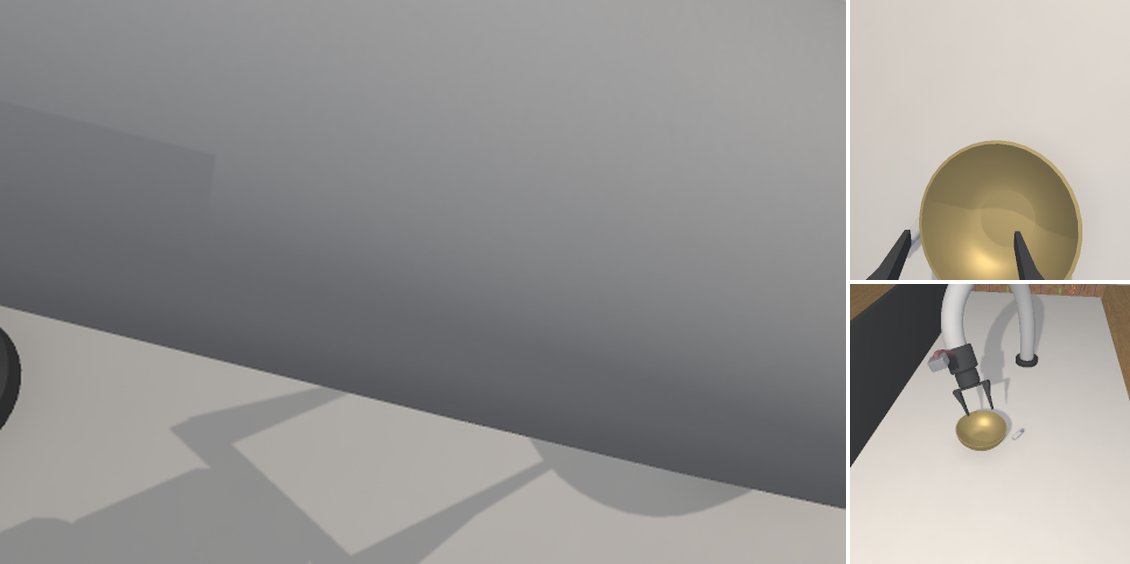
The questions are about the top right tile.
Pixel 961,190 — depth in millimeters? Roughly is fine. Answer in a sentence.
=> From where the picture was taken, pixel 961,190 is about 271 millimetres away.
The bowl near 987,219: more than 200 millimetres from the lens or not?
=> Yep.
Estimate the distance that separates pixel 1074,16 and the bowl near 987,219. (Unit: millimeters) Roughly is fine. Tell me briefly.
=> Straight-line distance, pixel 1074,16 to the bowl near 987,219: 222 millimetres.
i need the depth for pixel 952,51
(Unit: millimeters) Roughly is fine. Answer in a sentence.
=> From the viewpoint of this photo, pixel 952,51 is 321 millimetres away.
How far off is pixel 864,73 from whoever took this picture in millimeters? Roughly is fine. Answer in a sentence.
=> Pixel 864,73 has a depth from the camera of 363 millimetres.
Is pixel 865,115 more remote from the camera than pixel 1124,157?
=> Yep.
